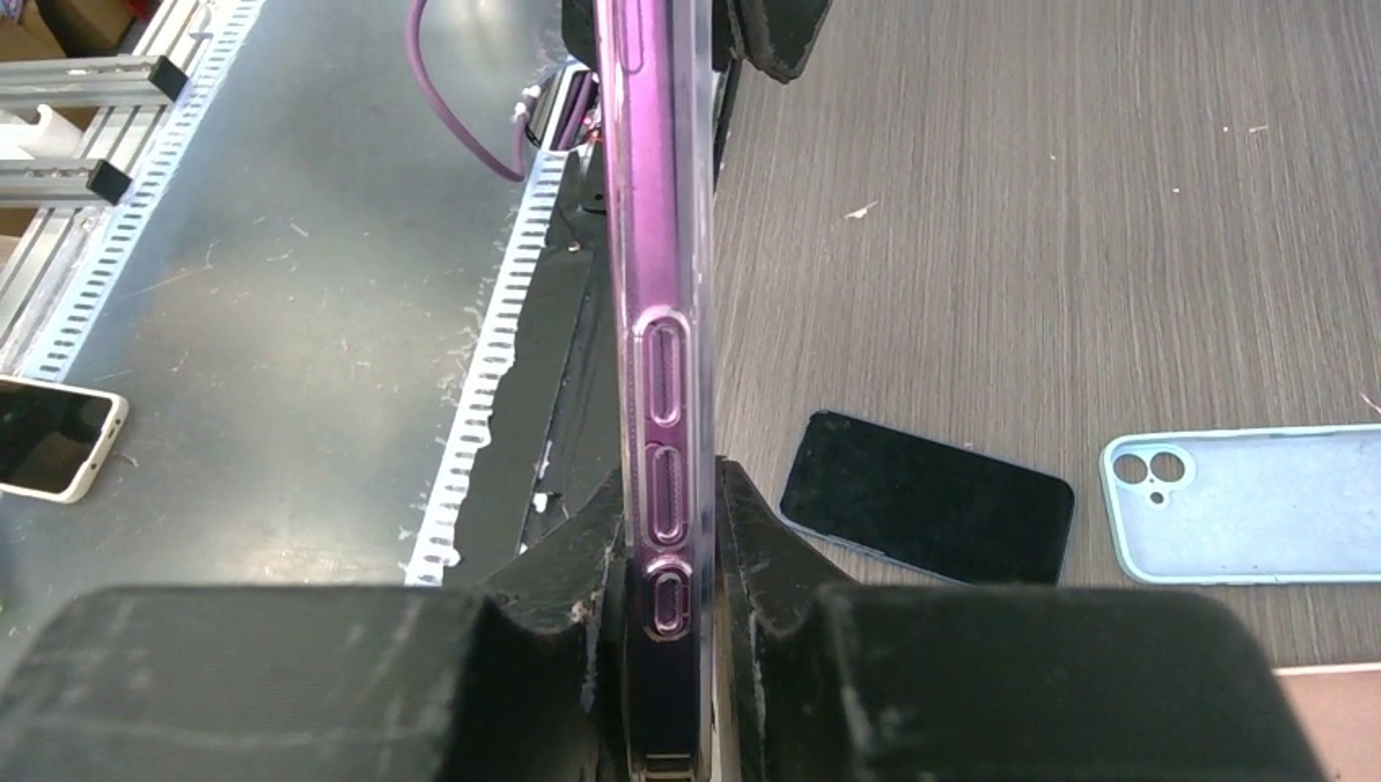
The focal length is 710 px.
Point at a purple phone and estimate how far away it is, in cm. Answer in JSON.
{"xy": [640, 61], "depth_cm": 7.1}
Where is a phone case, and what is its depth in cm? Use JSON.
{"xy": [1245, 505], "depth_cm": 35.0}
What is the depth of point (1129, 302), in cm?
40.3
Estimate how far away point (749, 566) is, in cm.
8.7
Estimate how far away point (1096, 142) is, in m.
0.446
